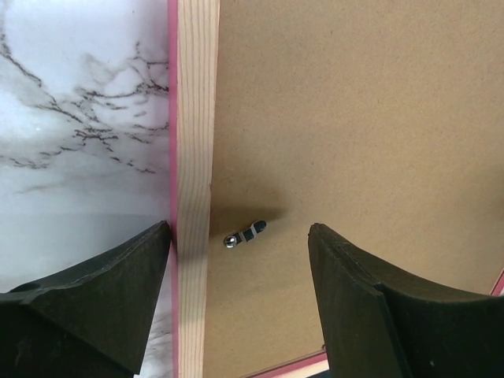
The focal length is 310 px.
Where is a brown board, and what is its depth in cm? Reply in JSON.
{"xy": [359, 110], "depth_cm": 16.3}
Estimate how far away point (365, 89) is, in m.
0.158
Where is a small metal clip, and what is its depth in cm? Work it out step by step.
Pixel: (249, 234)
Opposite edges: (224, 245), (266, 224)
Apparent size = sqrt((266 - 224)^2 + (245 - 224)^2) = 47 px
True size: about 2.5 cm
Distance = focal length * true size / apparent size = 310 * 2.5 / 47 = 16.5 cm
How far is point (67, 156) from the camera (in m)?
0.121
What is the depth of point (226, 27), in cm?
11.9
